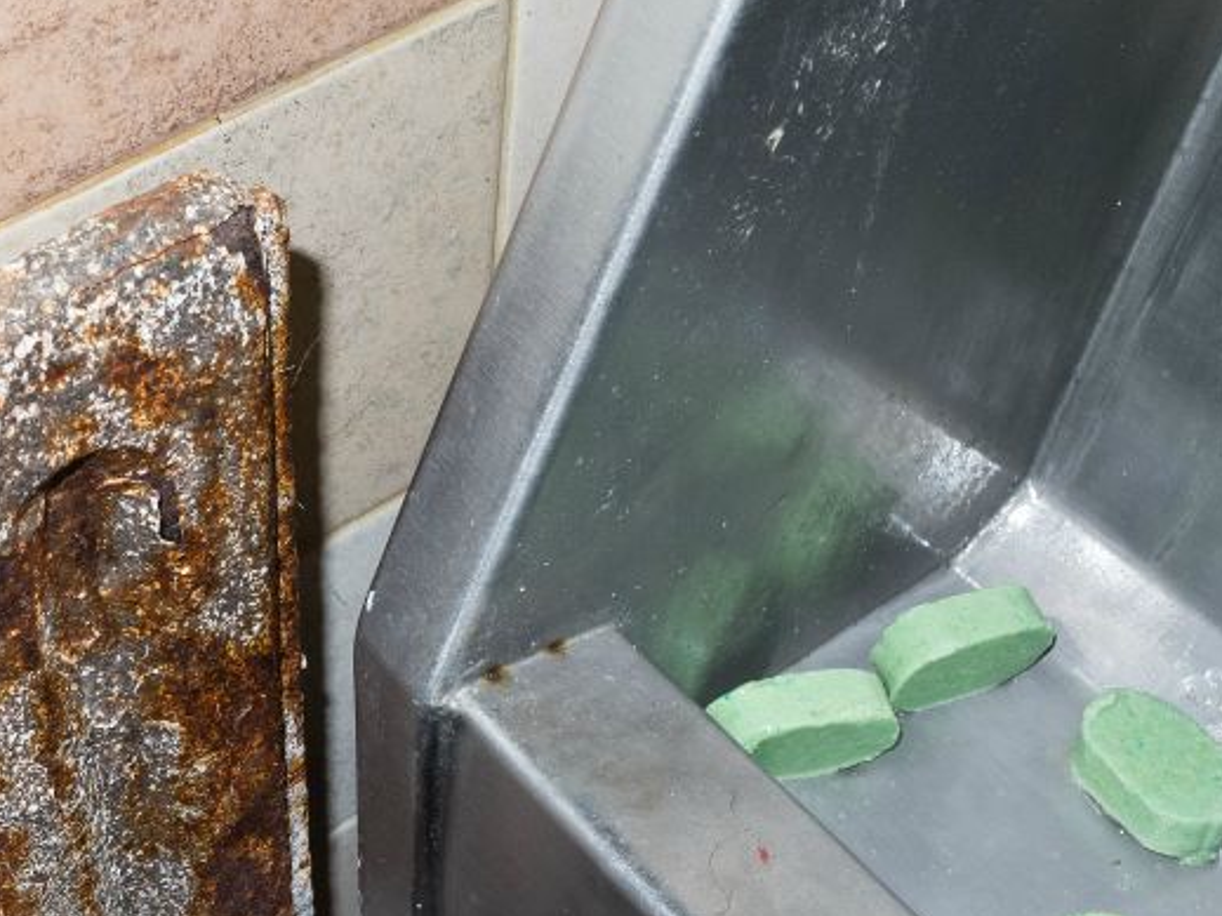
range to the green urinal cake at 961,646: 0.929 meters.
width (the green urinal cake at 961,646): 0.038 meters.
